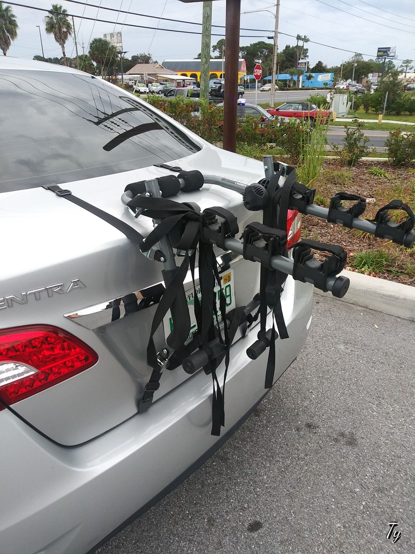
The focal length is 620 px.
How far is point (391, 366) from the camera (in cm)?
320.2
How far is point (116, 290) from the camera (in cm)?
174.2
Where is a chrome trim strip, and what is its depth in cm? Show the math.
Location: (136, 299)
Edges: (75, 321), (241, 256)
Size in the image = √((241 − 75)² + (321 − 256)²) = 178 px
Physical size ≈ 50.8 cm
Depth = focal length × physical size / size in the image = 620 × 50.8 / 178 = 176.9 cm
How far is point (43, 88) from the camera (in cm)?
252.1
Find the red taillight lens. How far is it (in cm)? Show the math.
Location: (293, 227)
Edges: (291, 247), (294, 210)
Size in the image = √((294 − 291)² + (247 − 210)²) = 37 px
Physical size ≈ 15.2 cm
Depth = focal length × physical size / size in the image = 620 × 15.2 / 37 = 254.7 cm
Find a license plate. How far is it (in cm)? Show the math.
Location: (191, 303)
Edges: (164, 331), (233, 282)
Size in the image = √((233 − 164)² + (331 − 282)²) = 85 px
Physical size ≈ 28.8 cm
Depth = focal length × physical size / size in the image = 620 × 28.8 / 85 = 210.1 cm
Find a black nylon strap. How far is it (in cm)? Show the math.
Location: (100, 214)
Edges: (43, 186), (143, 240)
Size in the image = √((143 − 43)² + (240 − 186)²) = 114 px
Physical size ≈ 33.8 cm
Depth = focal length × physical size / size in the image = 620 × 33.8 / 114 = 183.8 cm
